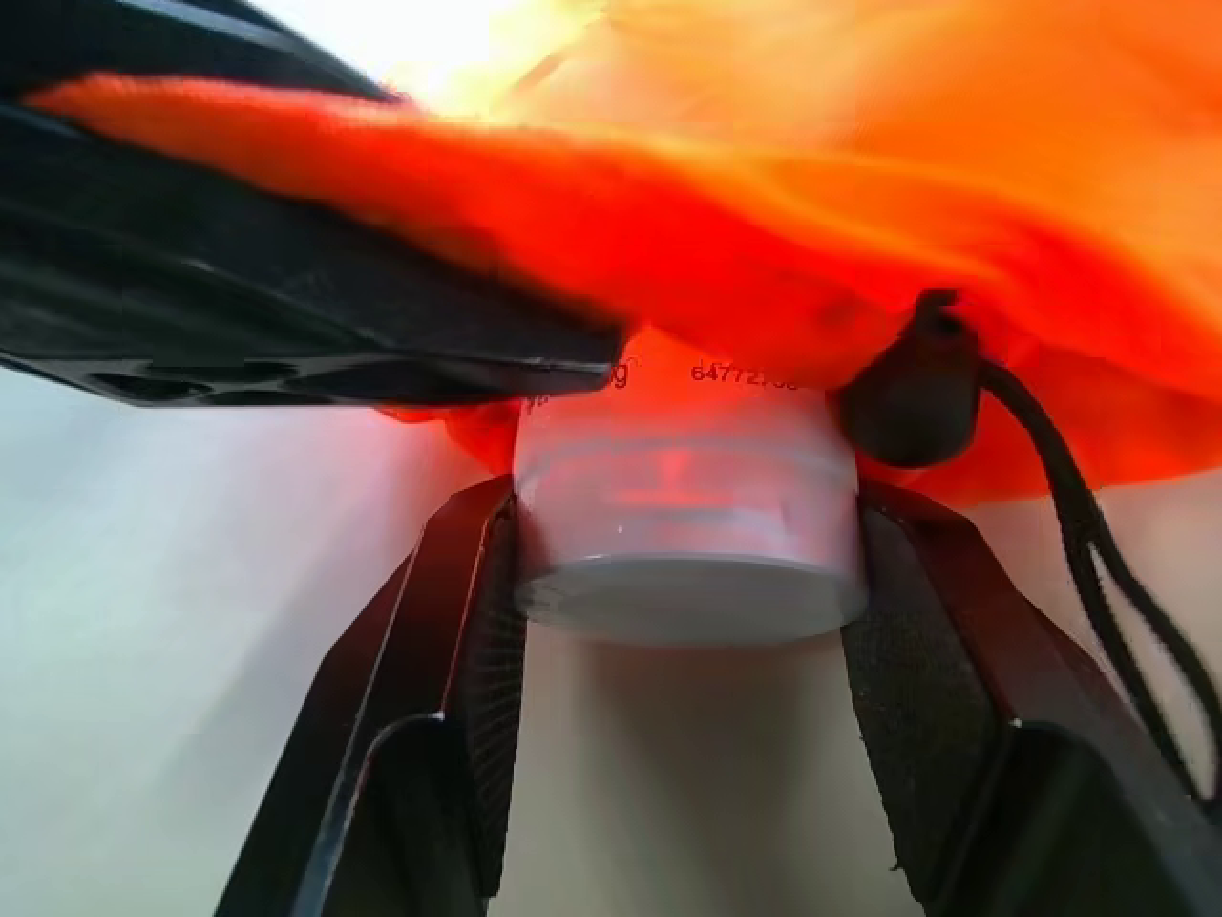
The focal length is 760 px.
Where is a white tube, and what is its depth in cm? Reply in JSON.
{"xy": [676, 526], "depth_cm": 7.1}
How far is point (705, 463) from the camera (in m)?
0.07
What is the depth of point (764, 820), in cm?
8.4
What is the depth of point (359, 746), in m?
0.06
